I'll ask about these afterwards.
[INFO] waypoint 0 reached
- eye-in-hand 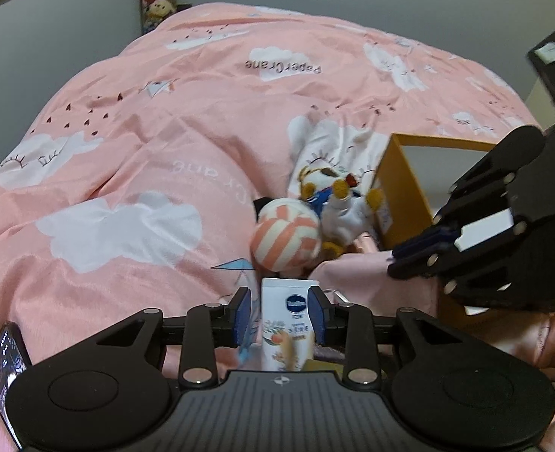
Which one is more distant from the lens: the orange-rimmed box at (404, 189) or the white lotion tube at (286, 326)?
The orange-rimmed box.
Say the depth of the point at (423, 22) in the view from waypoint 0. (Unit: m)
Approx. 1.464 m.
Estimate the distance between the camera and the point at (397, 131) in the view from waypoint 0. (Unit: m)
Approx. 0.417 m.
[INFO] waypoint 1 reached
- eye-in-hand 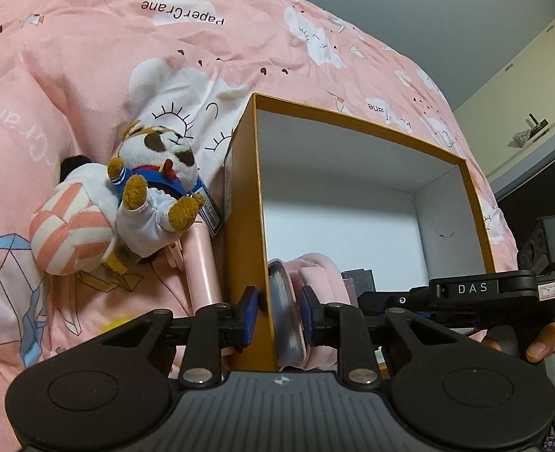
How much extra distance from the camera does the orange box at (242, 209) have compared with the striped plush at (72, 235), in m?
Approx. 0.076 m.
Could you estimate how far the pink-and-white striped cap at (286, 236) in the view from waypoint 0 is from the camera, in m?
Approx. 0.249 m.
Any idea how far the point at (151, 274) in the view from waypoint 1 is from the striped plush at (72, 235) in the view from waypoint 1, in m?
Approx. 0.102 m.
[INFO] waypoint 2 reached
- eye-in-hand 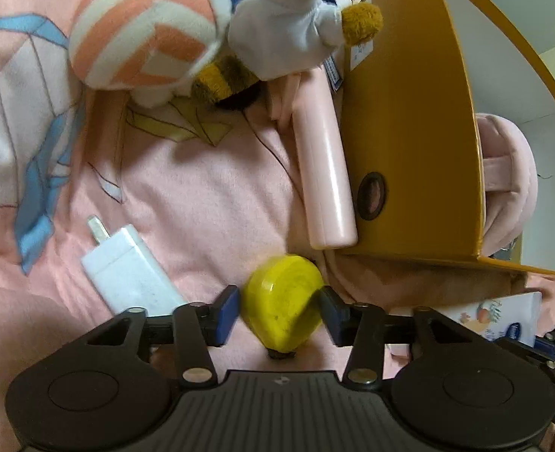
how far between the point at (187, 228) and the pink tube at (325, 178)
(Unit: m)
Approx. 0.073 m.
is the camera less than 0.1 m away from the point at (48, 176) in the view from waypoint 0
No.
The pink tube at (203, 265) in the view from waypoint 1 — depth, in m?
Approx. 0.234 m.
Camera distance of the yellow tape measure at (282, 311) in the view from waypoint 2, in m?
Approx. 0.132 m.
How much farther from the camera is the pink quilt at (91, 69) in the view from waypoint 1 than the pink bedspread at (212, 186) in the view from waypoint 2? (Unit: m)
0.054 m.
